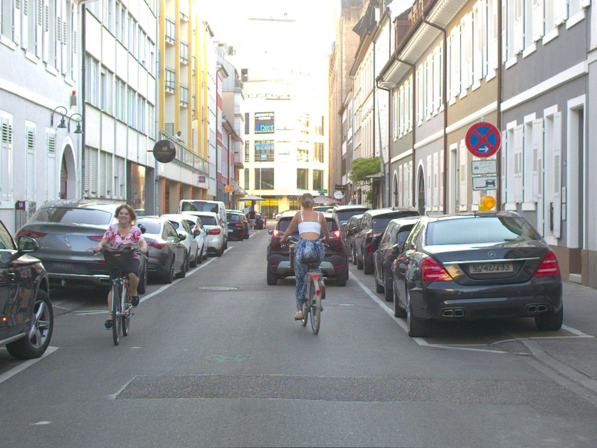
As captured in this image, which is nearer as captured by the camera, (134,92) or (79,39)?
(79,39)

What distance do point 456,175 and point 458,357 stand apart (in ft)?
98.4

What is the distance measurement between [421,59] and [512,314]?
39.9m

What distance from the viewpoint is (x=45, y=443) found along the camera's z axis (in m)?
8.50

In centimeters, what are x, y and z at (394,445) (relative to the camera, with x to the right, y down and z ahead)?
(63, 144, 840)

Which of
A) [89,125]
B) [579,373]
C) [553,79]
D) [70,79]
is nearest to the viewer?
[579,373]

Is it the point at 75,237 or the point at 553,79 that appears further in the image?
the point at 553,79

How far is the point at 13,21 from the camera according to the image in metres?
28.3

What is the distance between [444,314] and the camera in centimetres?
1502

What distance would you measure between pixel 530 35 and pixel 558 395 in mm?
19721

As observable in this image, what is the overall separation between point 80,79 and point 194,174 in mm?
38553

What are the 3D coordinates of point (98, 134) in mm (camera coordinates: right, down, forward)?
(-6053, -2684, 38748)

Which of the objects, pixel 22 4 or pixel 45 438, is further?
pixel 22 4

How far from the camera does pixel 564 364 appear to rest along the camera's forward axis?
43.2 feet

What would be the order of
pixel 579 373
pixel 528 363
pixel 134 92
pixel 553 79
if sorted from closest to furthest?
pixel 579 373, pixel 528 363, pixel 553 79, pixel 134 92

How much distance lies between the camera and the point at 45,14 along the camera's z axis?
31.3m

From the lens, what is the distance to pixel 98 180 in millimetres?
39528

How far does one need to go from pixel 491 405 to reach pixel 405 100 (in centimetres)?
5493

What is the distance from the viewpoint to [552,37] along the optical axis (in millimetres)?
26924

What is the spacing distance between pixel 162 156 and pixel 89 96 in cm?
1988

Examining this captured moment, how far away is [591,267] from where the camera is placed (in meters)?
24.5

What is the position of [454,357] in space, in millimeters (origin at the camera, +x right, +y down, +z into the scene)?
(1692, 1432, 13858)

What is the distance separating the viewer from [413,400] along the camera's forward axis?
1056cm
